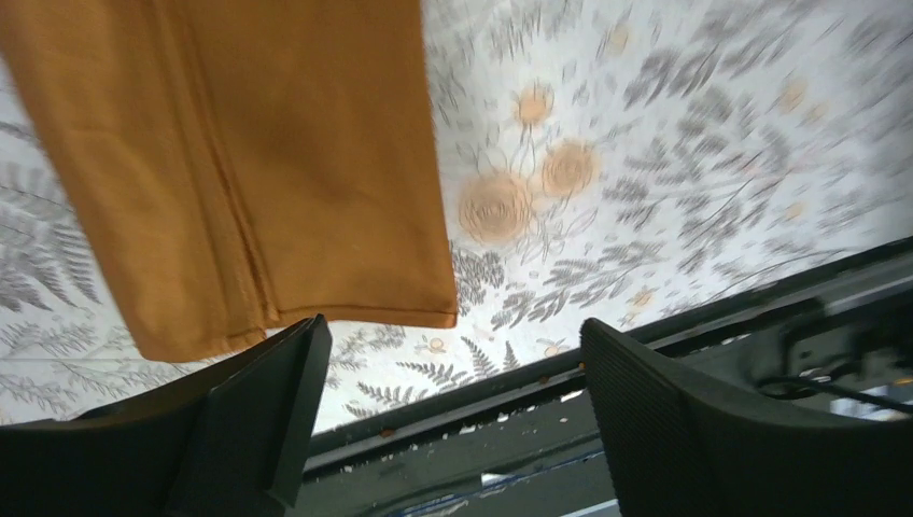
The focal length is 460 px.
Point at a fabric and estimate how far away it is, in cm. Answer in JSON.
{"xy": [233, 113], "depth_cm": 20.6}
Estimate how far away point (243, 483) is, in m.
0.091
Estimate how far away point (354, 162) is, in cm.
21.8
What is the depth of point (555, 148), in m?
0.235
